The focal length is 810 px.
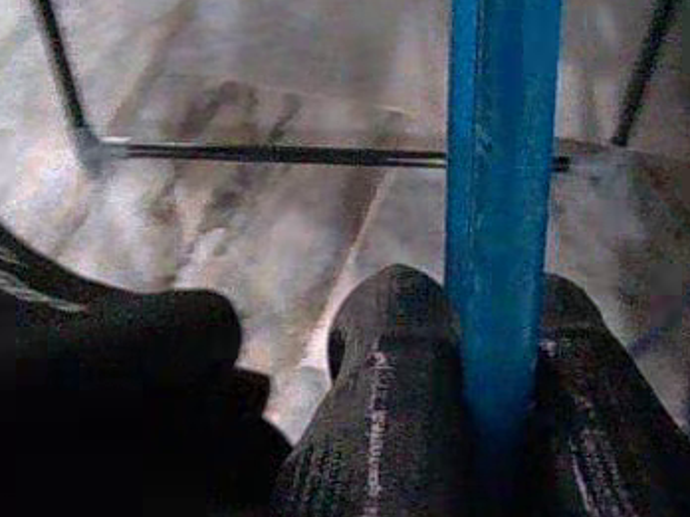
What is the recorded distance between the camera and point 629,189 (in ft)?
2.673

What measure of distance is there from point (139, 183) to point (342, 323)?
0.768m

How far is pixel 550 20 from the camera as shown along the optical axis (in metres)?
0.062

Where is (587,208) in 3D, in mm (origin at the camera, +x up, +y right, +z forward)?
(50, 247, 808)

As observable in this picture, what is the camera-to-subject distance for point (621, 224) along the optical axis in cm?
80.1

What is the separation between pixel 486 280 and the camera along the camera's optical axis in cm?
6.5

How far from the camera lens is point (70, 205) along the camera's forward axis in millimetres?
815

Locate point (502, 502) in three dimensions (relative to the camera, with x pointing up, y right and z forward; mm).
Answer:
(-22, 14, 70)

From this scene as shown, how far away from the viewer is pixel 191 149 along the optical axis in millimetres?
838

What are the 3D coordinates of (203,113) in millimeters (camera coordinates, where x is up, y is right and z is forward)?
(150, -147, 854)

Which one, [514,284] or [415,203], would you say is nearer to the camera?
[514,284]

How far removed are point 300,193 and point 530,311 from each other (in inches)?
29.99

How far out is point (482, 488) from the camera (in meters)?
0.070

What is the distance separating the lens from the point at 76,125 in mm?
836

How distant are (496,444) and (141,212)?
776 mm

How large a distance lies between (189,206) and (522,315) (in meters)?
0.772

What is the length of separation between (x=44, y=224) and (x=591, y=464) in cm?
81.0

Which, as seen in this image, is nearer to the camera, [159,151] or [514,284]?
[514,284]

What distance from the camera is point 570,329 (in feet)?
0.249

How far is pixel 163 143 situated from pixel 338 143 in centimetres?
17.7

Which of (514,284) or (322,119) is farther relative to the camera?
(322,119)
